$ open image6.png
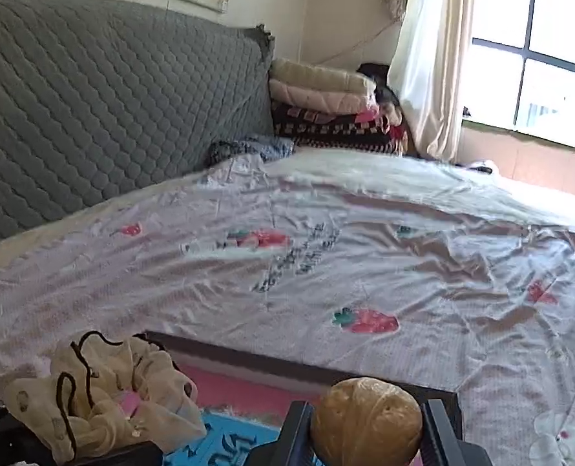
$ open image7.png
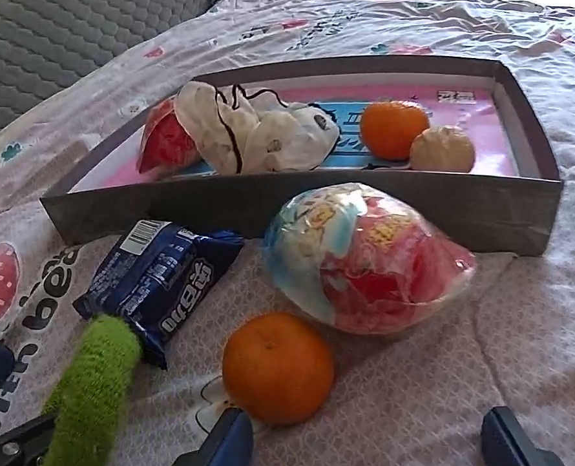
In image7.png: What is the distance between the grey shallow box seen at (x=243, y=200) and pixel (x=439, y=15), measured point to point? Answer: 0.61 m
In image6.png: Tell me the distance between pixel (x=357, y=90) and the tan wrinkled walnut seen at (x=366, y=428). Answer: 1.93 m
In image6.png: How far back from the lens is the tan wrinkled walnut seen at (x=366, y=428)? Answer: 0.09 m
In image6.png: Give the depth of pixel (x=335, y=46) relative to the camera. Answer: 2.63 m
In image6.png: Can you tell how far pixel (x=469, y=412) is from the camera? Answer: 0.29 m
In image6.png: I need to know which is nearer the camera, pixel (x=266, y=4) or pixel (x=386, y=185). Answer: Pixel (x=386, y=185)
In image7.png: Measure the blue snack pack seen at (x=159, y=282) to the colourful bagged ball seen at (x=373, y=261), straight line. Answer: 0.09 m
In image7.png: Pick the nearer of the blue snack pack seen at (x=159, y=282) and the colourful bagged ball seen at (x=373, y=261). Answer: The colourful bagged ball
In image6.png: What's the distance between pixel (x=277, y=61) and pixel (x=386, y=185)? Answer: 1.12 m
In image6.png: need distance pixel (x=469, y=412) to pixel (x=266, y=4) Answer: 2.42 m
